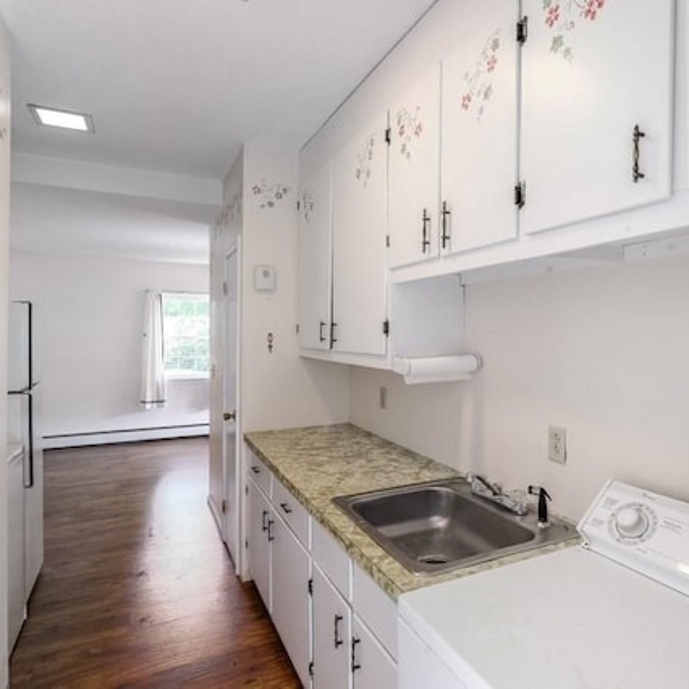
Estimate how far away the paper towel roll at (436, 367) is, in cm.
179.2
